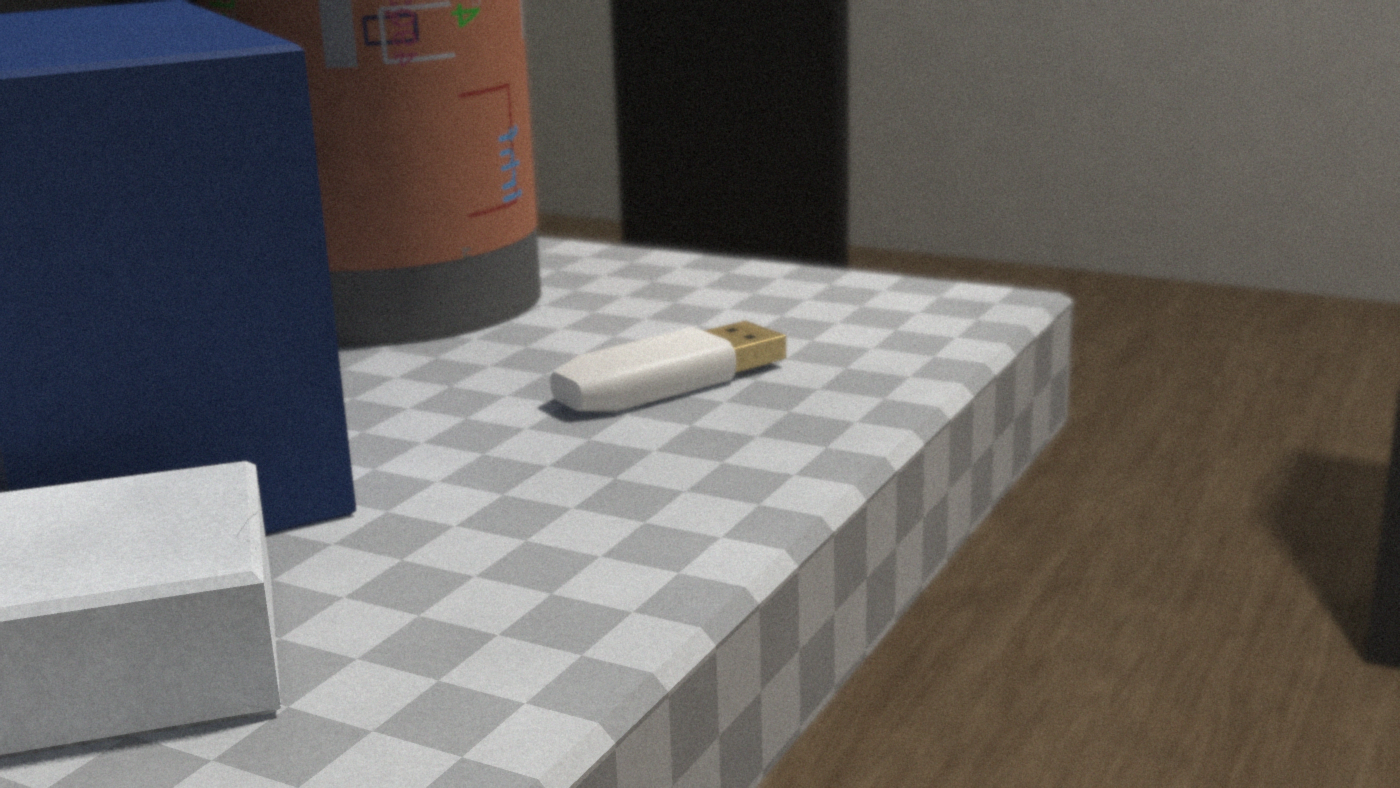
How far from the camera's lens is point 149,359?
20.7 cm

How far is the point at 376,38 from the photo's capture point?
0.283 meters

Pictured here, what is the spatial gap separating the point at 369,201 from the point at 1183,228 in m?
3.083

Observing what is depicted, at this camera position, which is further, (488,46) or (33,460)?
(488,46)

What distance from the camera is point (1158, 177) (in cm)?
317.8

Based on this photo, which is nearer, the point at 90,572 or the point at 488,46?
the point at 90,572

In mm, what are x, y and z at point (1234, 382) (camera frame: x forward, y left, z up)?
(2646, -884, 19)

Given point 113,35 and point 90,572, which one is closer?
point 90,572

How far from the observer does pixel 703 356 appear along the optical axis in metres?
0.270

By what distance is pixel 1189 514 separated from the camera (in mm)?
2164

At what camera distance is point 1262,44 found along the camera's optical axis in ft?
9.857

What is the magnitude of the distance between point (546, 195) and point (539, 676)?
149.31 inches

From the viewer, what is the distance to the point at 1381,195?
9.794 ft

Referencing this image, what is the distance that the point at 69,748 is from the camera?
6.78 inches

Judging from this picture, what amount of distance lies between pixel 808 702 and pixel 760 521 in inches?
1.03

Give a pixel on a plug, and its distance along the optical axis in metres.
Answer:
(664, 366), 0.266 metres

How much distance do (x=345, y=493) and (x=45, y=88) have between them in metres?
0.067

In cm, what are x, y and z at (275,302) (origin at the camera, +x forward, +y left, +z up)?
(21.3, 5.7, 1.2)
